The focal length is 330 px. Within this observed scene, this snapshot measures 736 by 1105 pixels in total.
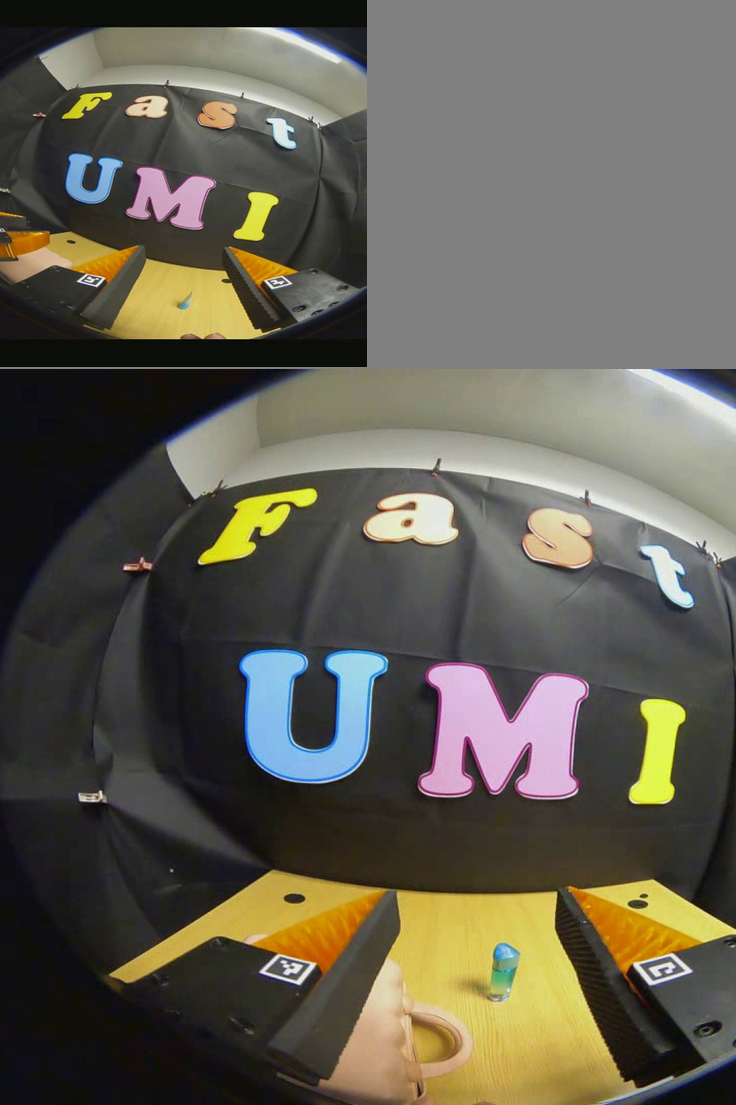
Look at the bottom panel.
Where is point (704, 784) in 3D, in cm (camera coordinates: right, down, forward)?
(89.8, 15.4, 54.8)

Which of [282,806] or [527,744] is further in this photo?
[282,806]

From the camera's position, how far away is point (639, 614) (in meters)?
0.577

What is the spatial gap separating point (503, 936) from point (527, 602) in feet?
2.746

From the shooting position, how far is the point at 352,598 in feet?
2.248

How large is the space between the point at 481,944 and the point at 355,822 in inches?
15.79

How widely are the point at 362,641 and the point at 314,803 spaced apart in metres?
0.413

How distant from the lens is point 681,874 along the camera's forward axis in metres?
0.570

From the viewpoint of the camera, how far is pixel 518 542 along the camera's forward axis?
0.627 metres

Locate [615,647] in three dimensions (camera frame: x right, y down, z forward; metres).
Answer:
(0.559, -0.255, 0.596)

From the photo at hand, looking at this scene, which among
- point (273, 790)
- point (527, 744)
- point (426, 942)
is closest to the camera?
point (426, 942)

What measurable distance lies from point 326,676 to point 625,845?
0.868 meters

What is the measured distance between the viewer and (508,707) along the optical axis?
2.104 feet

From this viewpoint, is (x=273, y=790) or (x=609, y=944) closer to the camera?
(x=609, y=944)

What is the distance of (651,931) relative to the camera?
2.44 inches

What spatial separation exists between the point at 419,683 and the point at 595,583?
539 millimetres

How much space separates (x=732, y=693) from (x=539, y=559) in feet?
2.463

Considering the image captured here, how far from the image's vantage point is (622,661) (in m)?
0.594

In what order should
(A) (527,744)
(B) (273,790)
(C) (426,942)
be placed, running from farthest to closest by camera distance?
(B) (273,790), (A) (527,744), (C) (426,942)

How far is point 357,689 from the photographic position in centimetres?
68.0

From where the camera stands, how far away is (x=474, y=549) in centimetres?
63.6

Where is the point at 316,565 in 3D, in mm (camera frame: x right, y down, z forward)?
(-162, -450, 691)

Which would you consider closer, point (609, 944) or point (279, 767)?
point (609, 944)
